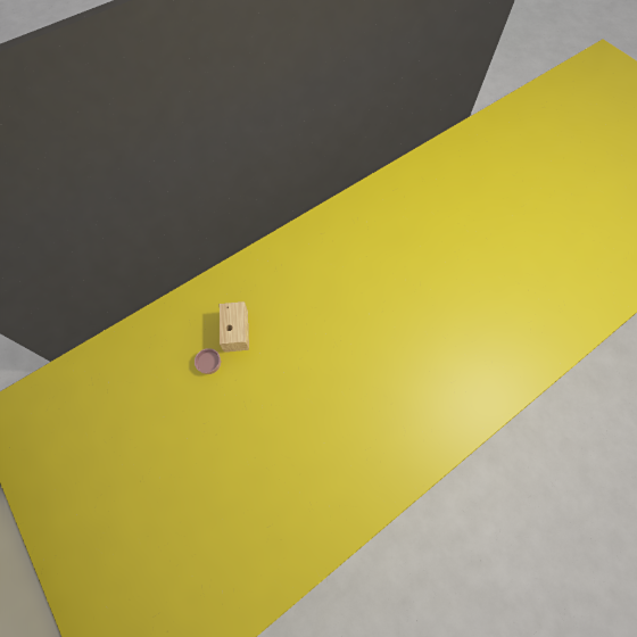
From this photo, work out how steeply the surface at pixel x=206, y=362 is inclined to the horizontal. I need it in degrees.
1
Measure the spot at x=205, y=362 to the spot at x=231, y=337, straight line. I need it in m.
0.082
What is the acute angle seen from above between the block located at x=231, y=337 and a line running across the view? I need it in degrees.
84
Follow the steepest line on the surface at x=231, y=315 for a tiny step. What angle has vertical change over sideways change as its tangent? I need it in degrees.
0
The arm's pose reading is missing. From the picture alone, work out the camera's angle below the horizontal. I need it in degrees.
66
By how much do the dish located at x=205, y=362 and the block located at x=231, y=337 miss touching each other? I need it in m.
0.011
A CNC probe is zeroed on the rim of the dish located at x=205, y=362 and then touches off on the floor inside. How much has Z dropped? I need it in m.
0.012
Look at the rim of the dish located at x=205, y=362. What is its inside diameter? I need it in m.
0.047
